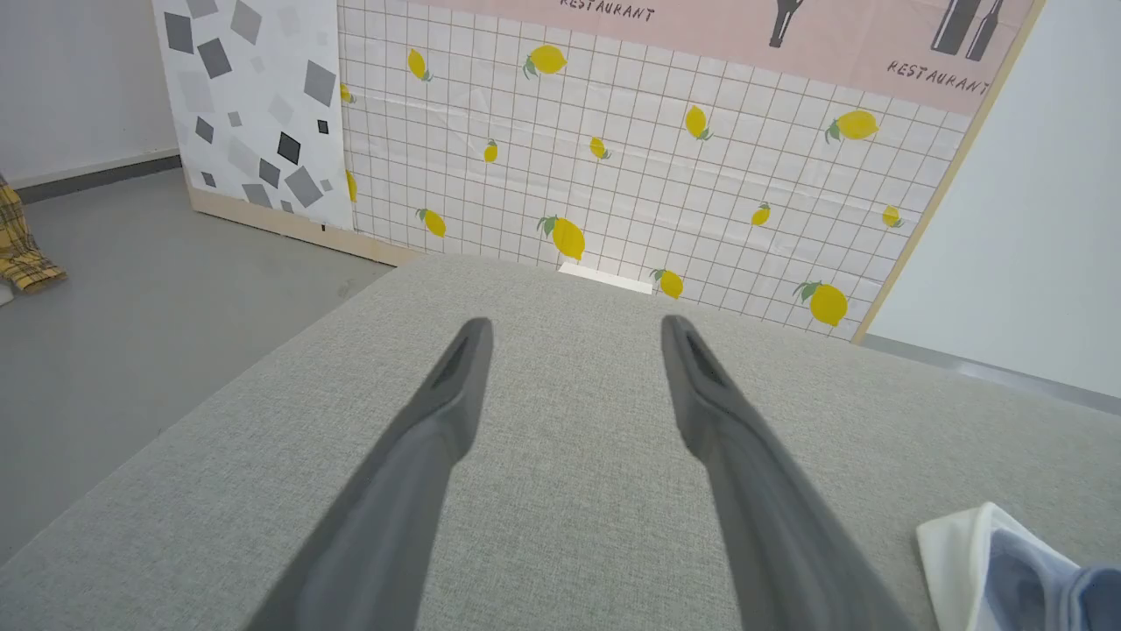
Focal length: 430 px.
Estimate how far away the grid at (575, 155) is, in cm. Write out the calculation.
True span: about 125.3 cm
Endpoints: (344, 107), (913, 226)
Span in the image = sqrt((913 - 344)^2 + (226 - 107)^2) = 581 px
Distance = focal length * true span / span in the image = 430 * 125.3 / 581 = 92.7 cm
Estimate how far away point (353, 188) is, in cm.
109.2
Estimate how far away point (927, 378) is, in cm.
41.7
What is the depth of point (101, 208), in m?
1.27
